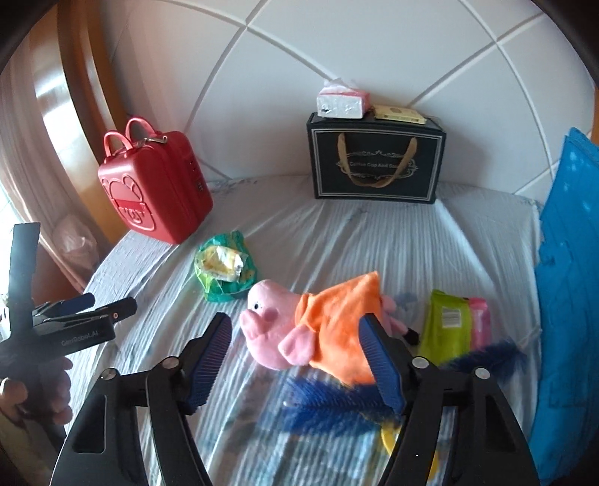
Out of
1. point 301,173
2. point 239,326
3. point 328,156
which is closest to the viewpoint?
point 239,326

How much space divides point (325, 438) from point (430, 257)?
1.087 feet

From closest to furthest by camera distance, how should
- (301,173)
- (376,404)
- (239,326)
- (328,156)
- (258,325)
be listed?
(376,404) → (258,325) → (239,326) → (328,156) → (301,173)

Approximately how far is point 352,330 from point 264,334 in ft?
0.334

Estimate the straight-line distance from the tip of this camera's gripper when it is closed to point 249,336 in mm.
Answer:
151

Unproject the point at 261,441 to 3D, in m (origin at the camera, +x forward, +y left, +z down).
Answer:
(0.213, 0.044, 0.231)

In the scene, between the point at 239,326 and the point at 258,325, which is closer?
the point at 258,325

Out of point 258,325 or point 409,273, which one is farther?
point 409,273

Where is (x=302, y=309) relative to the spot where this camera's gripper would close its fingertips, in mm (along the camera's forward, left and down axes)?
(120, -5, 24)

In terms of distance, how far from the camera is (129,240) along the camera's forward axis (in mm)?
535

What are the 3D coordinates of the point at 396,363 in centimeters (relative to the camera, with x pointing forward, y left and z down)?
(7.3, -3.7, 4.0)

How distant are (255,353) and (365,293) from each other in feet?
0.477

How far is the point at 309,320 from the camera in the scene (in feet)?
0.777

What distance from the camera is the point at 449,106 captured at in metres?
0.364

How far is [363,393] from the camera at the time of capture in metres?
0.205

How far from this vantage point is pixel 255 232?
46.5 centimetres

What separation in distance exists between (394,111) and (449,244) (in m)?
0.285

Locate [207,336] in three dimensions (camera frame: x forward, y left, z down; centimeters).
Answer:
(9.0, 3.8, 3.5)

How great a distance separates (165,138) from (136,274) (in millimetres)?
309

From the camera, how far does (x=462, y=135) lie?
40.3 centimetres

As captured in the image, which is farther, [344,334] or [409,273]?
[409,273]

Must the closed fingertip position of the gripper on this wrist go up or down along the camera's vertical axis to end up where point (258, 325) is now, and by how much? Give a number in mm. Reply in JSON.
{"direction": "down", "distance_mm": 45}

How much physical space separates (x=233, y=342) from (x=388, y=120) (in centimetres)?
47.3

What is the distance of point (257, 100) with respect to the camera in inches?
18.21

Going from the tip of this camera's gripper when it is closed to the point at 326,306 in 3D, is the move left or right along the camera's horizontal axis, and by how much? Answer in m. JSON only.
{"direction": "right", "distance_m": 0.031}

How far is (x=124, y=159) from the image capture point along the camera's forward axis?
1.055 ft

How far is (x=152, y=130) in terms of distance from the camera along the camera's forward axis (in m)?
0.358
